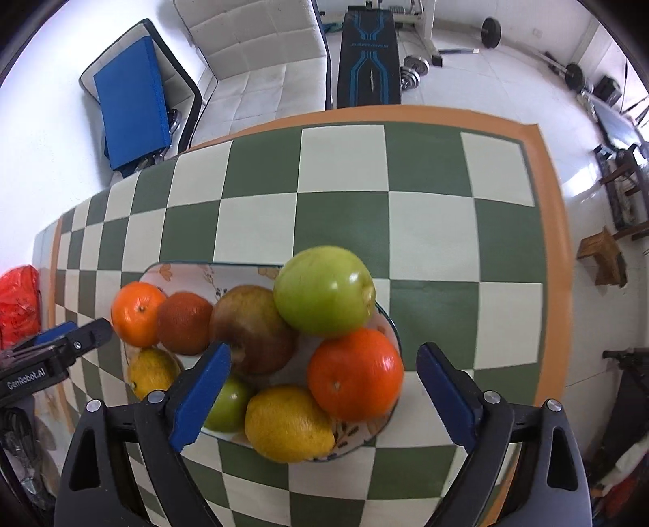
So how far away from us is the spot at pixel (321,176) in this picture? 210 mm
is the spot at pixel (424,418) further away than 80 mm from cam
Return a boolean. true
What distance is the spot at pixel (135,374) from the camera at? 158 mm
